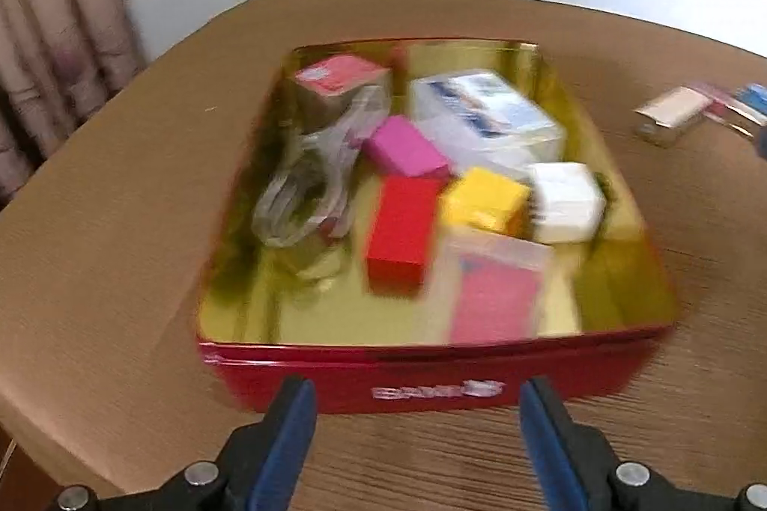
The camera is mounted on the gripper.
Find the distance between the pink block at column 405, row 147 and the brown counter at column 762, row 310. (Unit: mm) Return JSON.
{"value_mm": 209}

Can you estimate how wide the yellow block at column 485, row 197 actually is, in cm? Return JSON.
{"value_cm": 4}

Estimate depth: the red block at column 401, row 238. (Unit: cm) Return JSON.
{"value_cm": 20}

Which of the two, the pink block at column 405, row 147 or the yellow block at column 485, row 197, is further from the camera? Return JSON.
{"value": "pink block"}

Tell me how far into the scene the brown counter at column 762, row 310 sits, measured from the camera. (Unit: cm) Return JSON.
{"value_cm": 18}

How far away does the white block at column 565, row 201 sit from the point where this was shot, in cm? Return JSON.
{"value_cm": 20}

